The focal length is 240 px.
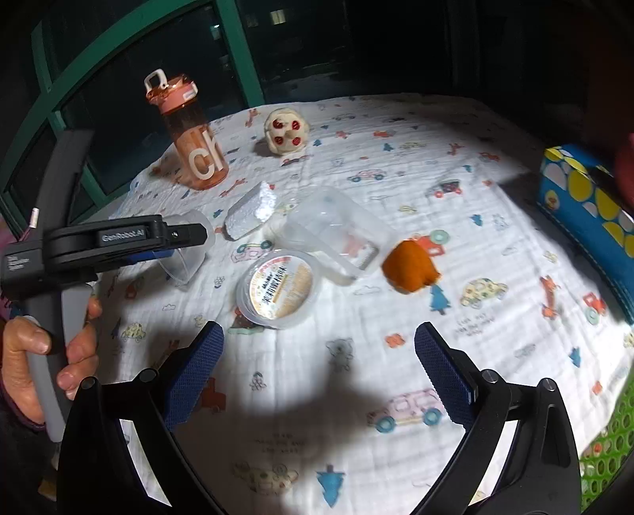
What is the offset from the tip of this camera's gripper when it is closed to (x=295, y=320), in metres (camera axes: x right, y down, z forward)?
(-0.020, 0.014, 0.057)

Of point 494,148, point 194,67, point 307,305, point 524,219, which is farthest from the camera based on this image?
point 194,67

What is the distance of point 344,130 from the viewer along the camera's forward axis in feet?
1.467

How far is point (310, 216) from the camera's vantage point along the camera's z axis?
0.279 m

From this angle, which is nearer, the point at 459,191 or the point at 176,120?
the point at 459,191

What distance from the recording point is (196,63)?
40.1cm

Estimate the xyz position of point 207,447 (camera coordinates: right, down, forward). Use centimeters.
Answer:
(-8.6, 14.8, 13.0)

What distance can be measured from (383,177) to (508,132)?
14.81 inches

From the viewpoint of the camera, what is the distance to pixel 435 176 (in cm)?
29.3

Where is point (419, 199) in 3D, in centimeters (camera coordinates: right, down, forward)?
(11.9, -6.7, 26.7)

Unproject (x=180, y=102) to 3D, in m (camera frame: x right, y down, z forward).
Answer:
(-0.214, -0.237, 0.278)

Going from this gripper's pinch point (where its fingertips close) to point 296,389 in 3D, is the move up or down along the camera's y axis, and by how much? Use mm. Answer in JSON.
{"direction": "down", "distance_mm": 61}

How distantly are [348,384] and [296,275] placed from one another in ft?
0.304

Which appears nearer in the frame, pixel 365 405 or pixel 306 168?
pixel 365 405

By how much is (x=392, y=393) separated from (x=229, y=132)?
61.6cm

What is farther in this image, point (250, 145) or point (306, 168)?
point (250, 145)

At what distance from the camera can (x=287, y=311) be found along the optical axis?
0.608 ft

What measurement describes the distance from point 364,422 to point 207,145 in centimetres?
42.6

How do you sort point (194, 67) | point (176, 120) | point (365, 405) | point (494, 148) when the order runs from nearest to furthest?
point (365, 405), point (176, 120), point (494, 148), point (194, 67)

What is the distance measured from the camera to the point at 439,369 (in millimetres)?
83

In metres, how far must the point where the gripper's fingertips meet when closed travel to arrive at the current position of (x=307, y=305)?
0.051

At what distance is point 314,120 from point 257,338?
504 millimetres

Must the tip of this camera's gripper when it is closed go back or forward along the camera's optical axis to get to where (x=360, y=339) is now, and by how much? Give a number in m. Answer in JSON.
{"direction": "forward", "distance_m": 0.046}

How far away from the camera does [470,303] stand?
0.172m

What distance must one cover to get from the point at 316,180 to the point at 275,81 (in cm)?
37.4

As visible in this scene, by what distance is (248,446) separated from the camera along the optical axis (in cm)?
13.1

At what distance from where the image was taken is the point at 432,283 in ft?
0.604
